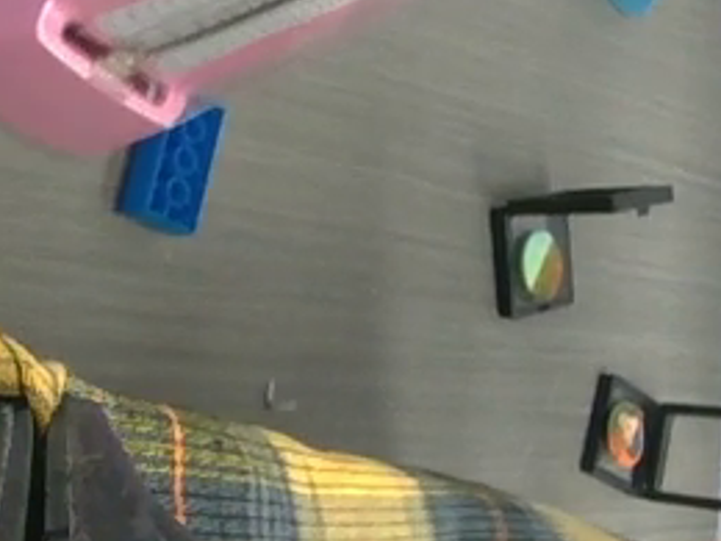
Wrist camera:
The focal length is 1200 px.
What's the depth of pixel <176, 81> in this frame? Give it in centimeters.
roughly 48 centimeters
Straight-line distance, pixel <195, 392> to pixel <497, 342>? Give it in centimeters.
roughly 26 centimeters
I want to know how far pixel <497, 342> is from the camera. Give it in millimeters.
roughly 790 millimeters
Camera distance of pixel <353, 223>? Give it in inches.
roughly 27 inches
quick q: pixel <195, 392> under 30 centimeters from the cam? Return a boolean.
false
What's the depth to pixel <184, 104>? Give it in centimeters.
roughly 50 centimeters
